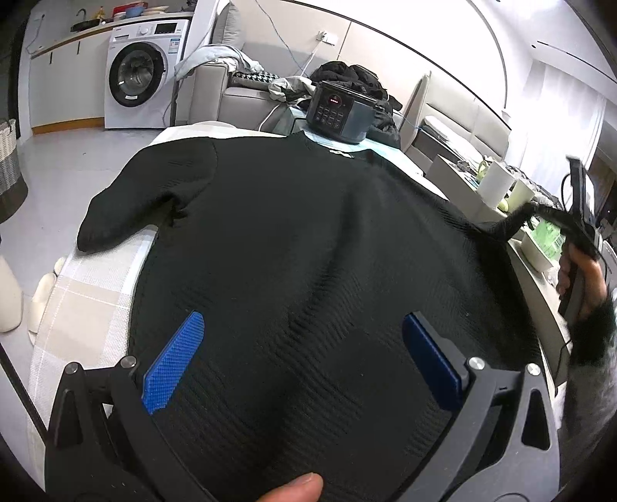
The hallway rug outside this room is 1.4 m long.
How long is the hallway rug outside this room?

The hallway rug is 1.4 m long.

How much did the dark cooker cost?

Can't tell from the photo.

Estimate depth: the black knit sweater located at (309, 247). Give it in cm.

about 25.9 cm

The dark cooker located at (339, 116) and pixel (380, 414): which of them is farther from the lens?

the dark cooker located at (339, 116)

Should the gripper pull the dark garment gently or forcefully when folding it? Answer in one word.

Gently

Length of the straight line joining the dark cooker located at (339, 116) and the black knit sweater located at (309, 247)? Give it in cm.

about 75.8 cm

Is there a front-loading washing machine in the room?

Yes, there is a front-loading washing machine in the room.

